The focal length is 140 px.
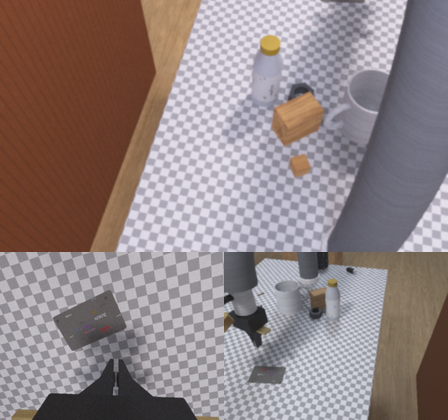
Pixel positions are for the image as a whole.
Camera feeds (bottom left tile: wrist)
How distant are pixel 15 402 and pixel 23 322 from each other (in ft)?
0.475

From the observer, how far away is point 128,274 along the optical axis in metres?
0.165

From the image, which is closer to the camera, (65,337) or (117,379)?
(117,379)

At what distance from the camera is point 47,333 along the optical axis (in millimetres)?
192

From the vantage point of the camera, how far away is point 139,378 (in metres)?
0.208

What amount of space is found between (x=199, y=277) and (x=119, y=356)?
0.140 meters

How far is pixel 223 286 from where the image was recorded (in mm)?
164

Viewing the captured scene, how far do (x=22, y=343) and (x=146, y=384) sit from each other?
194 millimetres

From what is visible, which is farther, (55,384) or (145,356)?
(55,384)

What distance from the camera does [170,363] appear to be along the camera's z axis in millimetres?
199

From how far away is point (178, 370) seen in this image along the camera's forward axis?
0.661ft

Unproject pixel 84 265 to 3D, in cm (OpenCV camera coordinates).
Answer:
(-3.3, -8.4, 16.4)

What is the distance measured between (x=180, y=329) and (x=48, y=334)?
0.180m

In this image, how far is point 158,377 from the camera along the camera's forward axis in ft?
0.678

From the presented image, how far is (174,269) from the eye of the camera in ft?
0.529

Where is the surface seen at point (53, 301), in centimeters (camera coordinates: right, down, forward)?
(-7.6, -4.5, 17.8)

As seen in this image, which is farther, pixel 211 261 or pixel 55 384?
pixel 55 384
